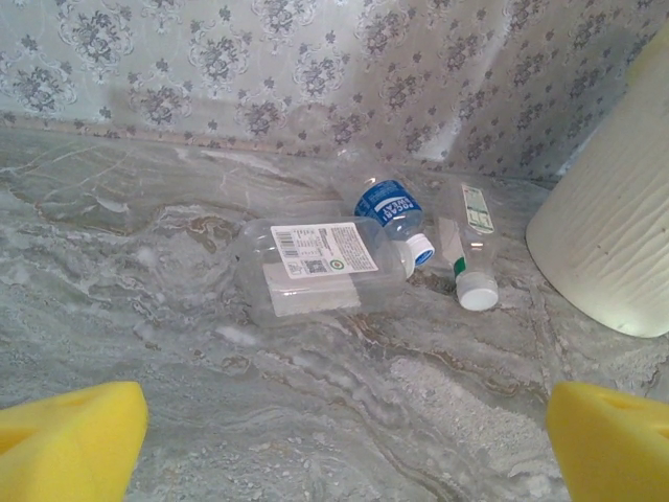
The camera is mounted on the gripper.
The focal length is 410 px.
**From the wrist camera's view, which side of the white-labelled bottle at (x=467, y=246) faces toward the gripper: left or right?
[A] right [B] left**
B

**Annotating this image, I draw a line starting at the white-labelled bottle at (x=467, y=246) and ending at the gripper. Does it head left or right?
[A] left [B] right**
A

